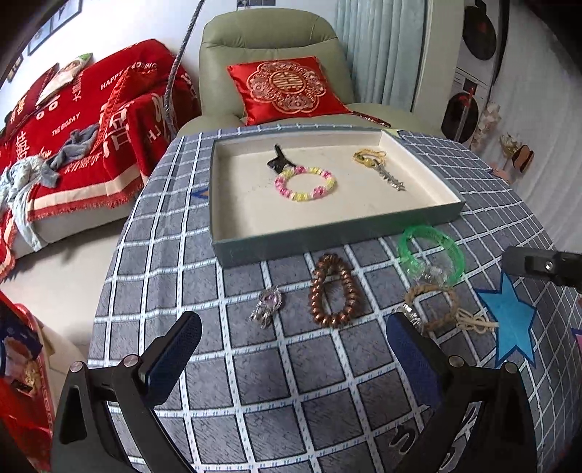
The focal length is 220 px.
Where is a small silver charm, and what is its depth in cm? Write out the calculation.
Pixel: (267, 307)
Edges: (258, 322), (277, 286)
Size in the image = √((277 − 258)² + (322 − 286)²) = 41 px
Real size ≈ 3.2 cm
Distance from the camera = focal length × real size ÷ size in the image = 220 × 3.2 ÷ 41 = 17.2 cm
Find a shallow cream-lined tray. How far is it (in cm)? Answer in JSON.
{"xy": [327, 233], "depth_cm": 18.5}
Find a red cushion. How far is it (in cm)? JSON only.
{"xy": [287, 87], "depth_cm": 69.5}
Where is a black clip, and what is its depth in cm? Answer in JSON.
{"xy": [278, 162], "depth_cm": 27.0}
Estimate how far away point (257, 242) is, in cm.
17.1
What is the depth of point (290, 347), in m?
0.148
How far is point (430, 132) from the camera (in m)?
0.640
